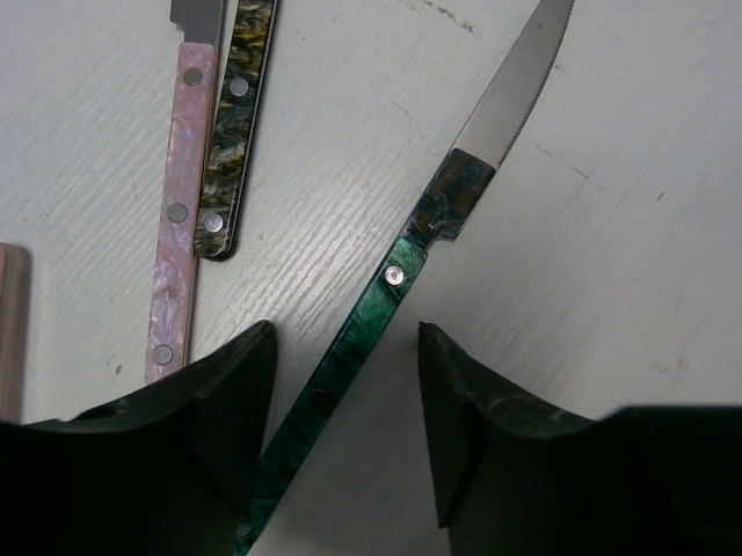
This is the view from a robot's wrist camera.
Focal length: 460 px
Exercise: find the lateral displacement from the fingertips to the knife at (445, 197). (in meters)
right by 0.033
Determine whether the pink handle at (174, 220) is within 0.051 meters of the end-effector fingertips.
No.
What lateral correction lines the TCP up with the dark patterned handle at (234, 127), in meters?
left by 0.037
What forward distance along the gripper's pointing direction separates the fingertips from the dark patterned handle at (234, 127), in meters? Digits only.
0.052
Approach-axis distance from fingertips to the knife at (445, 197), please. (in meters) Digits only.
0.037
